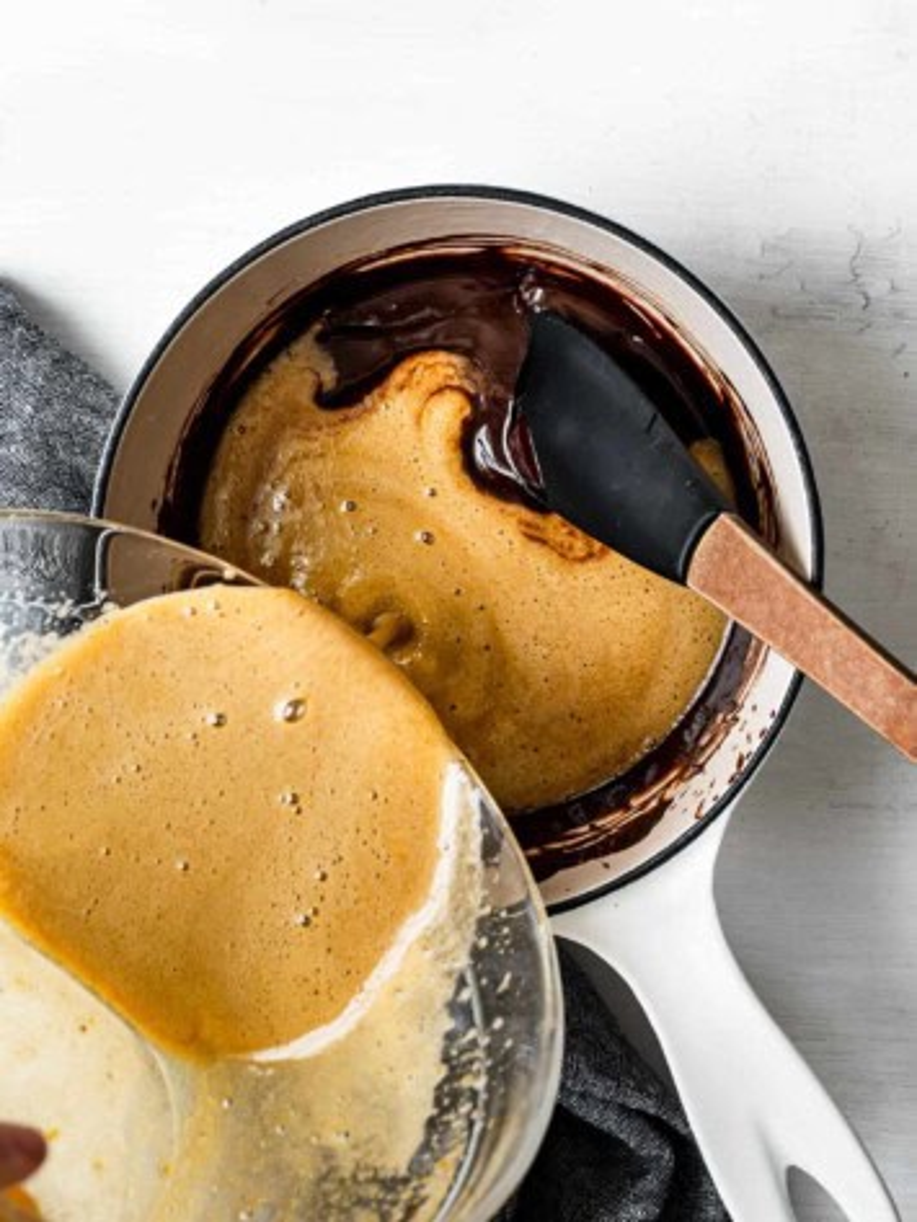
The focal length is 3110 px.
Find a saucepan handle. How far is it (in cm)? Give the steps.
Position in the image: (727, 1047)
Endpoints: (628, 887), (851, 1218)
Span in pixels = √((851 - 628)² + (1218 - 887)²) = 399 px
True span ≈ 10.1 cm
Depth = focal length × true span / span in pixels = 3110 × 10.1 / 399 = 78.7 cm
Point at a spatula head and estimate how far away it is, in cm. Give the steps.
Position in the image: (610, 453)
Endpoints: (533, 319), (685, 579)
Span in pixels = √((685 - 533)² + (579 - 319)²) = 301 px
True span ≈ 7.7 cm
Depth = focal length × true span / span in pixels = 3110 × 7.7 / 301 = 79.6 cm
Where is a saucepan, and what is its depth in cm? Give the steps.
Position in the image: (716, 760)
Endpoints: (360, 202), (856, 1218)
Span in pixels = √((856 - 360)² + (1218 - 202)²) = 1131 px
True span ≈ 28.9 cm
Depth = focal length × true span / span in pixels = 3110 × 28.9 / 1131 = 79.5 cm
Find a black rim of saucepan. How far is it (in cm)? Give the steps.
Position in the image: (631, 241)
Endpoints: (290, 226), (802, 680)
Span in pixels = √((802 - 290)² + (680 - 226)²) = 684 px
True span ≈ 17.2 cm
Depth = focal length × true span / span in pixels = 3110 × 17.2 / 684 = 78.2 cm
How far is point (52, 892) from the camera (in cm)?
72.2
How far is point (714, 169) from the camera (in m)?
0.854
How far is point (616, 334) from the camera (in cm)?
82.3
